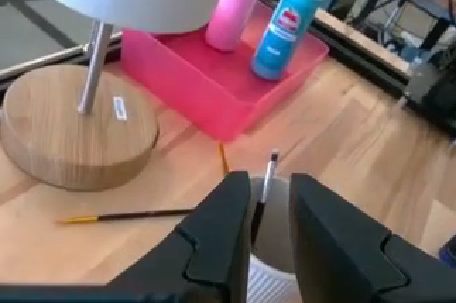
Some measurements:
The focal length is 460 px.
To reach the pink tray at (201, 79), the beige ribbed paper cup would have to move horizontally in the image, toward the left.
the depth move for the beige ribbed paper cup to reach the pink tray at (201, 79), relative to the camera, is farther
The way the pink tray at (201, 79) must go, vertically in the frame, to land at the beige ribbed paper cup is down.
